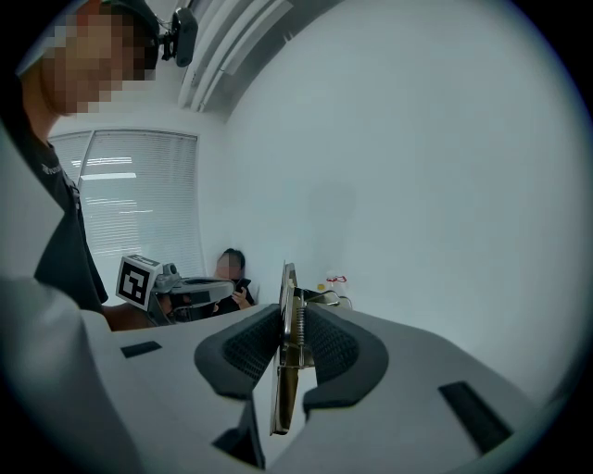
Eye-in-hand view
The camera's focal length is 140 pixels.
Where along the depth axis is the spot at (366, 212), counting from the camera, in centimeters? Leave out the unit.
39.0

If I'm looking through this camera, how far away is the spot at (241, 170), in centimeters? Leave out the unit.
89.1

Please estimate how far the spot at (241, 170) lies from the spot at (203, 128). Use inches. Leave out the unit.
35.1

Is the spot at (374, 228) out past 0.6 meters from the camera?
No

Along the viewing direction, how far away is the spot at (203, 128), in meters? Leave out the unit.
1.075

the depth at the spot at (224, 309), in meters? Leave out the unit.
0.821

